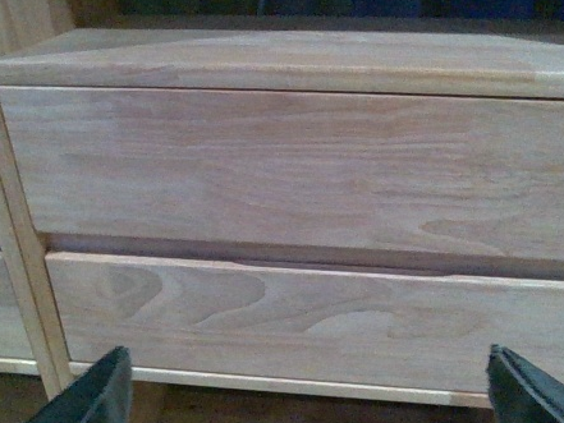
Hey, which is nearer the camera, the spot at pixel (12, 185) or the spot at pixel (92, 409)?
In the depth comparison of the spot at pixel (12, 185) and the spot at pixel (92, 409), the closer one is the spot at pixel (92, 409).

Is the spot at pixel (257, 297) nearer the camera than the spot at pixel (463, 17), or is it the reverse?
In the depth comparison of the spot at pixel (257, 297) and the spot at pixel (463, 17), the closer one is the spot at pixel (257, 297).

I want to know how far the spot at pixel (463, 17) is from the spot at pixel (279, 111). Give it in mm.
A string stretched from the spot at pixel (463, 17) to the spot at pixel (279, 111) would measure 483 mm.

what is the distance from camera to the spot at pixel (380, 9) minus the distance to the spot at pixel (398, 228)
Give it in mm.
The spot at pixel (380, 9) is more remote from the camera than the spot at pixel (398, 228) by 317 mm.

